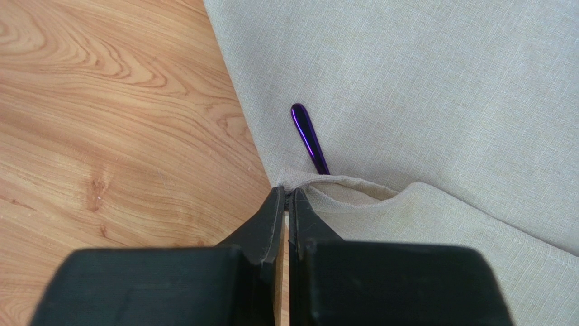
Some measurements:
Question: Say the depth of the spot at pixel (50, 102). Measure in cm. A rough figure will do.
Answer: 22 centimetres, roughly.

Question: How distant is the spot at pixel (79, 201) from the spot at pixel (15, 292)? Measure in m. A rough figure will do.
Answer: About 0.09 metres, straight-line.

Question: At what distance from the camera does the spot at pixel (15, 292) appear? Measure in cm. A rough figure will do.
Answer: The camera is 23 centimetres from the spot at pixel (15, 292).

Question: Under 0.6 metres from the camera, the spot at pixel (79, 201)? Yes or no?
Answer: Yes.

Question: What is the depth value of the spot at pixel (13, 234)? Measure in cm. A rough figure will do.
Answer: 23 centimetres, roughly.

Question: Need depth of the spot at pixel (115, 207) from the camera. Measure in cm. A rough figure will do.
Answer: It's 22 centimetres away.

